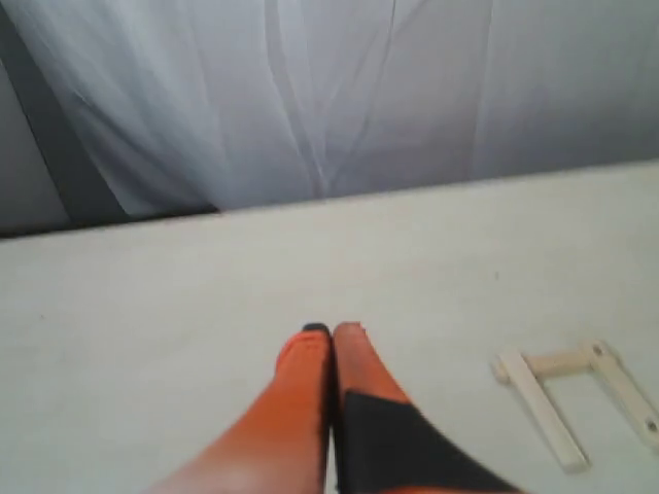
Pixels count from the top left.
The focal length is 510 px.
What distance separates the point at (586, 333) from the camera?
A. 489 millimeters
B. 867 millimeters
A.
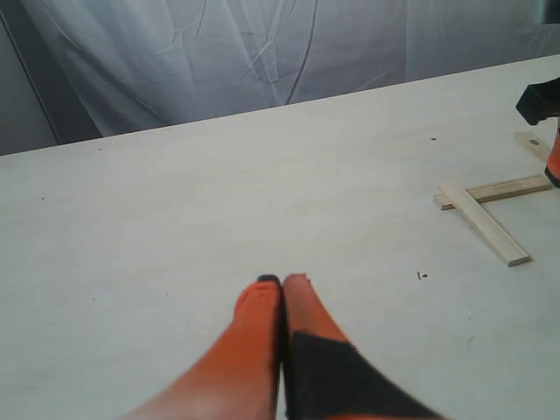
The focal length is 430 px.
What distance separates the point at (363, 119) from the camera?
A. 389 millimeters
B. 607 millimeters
B.
